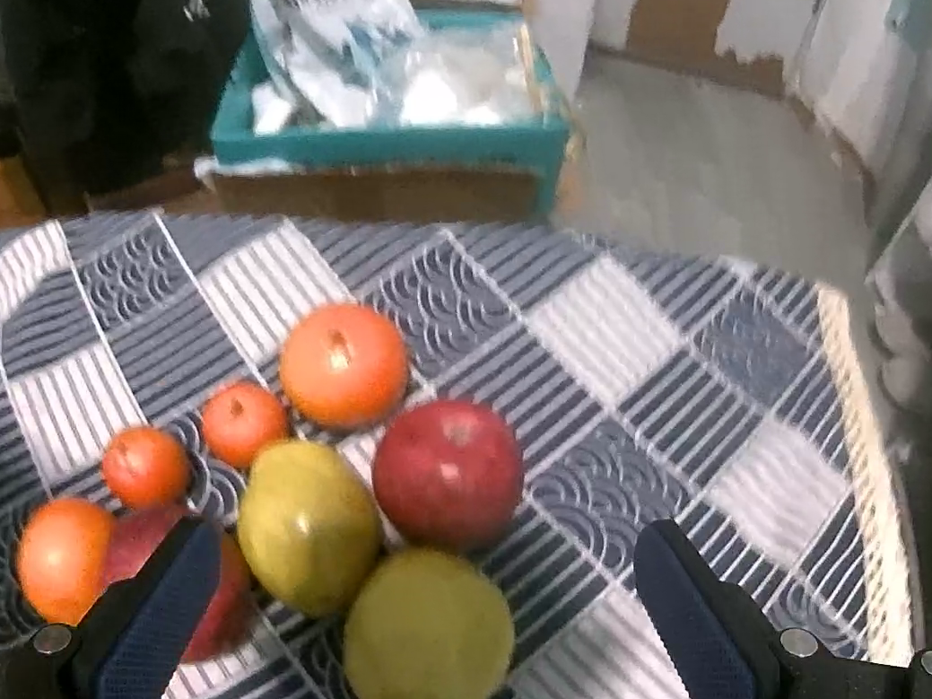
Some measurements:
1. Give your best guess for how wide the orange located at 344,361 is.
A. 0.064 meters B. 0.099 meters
A
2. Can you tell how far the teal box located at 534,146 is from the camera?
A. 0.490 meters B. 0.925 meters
A
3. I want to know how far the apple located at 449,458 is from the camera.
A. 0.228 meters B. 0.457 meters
A
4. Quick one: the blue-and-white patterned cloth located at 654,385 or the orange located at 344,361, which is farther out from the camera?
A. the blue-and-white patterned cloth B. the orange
A
